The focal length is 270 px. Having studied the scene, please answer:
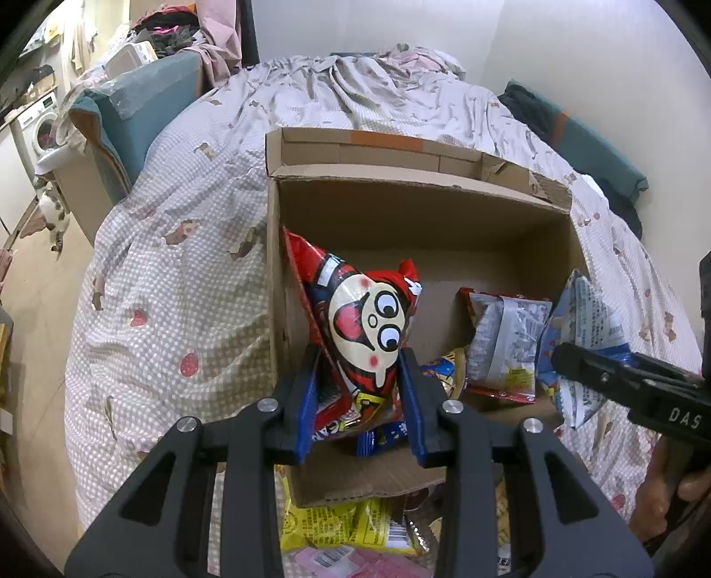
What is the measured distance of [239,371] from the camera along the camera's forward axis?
20.1 cm

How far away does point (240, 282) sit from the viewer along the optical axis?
0.831 feet

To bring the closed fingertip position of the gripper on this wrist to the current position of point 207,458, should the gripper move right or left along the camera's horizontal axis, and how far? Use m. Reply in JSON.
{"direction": "left", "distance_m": 0.043}

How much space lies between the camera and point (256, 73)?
72.6 cm

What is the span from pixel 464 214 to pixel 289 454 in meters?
0.213

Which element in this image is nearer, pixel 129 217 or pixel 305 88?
pixel 129 217

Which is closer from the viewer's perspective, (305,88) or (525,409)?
(525,409)

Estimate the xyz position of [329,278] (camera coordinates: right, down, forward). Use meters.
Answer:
(-0.010, -0.002, 0.100)

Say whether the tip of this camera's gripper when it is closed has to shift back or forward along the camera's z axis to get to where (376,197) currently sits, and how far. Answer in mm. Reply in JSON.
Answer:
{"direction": "forward", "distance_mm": 50}

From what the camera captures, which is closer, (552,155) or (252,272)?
(252,272)

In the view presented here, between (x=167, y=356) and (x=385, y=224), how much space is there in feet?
0.757

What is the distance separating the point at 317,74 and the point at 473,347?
1.118 metres

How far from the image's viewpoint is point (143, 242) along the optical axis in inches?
10.60

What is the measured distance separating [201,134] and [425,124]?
51.7 cm

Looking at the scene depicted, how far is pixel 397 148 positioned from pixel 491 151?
1.274 ft

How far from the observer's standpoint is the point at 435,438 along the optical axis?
0.067 m

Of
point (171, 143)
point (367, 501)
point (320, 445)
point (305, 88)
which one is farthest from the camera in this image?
point (305, 88)

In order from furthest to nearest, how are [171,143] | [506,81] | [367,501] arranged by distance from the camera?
[506,81] > [171,143] > [367,501]

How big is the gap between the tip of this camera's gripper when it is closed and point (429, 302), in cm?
14.7

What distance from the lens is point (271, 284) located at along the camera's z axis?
13.2 centimetres

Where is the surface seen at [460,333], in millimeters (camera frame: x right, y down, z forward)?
(101, 48, 254)

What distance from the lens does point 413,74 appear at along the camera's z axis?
36.48 inches

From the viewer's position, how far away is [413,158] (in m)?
0.334

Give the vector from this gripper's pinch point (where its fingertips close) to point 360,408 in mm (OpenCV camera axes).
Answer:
(1, 11, -35)

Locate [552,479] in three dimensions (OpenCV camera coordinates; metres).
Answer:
(0.053, 0.053, 0.045)

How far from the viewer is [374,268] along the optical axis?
0.844ft

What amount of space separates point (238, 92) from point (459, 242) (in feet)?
2.285
